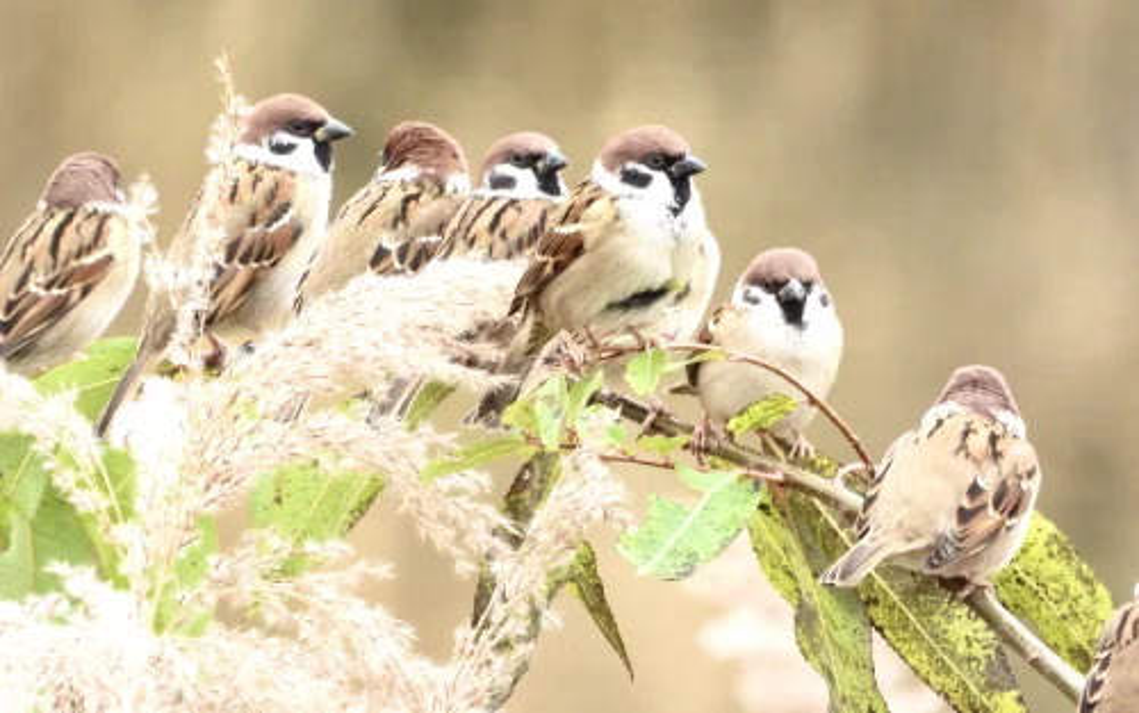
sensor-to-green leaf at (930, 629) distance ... 98 cm
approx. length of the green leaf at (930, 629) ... 9 cm
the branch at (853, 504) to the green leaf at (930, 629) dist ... 6 cm
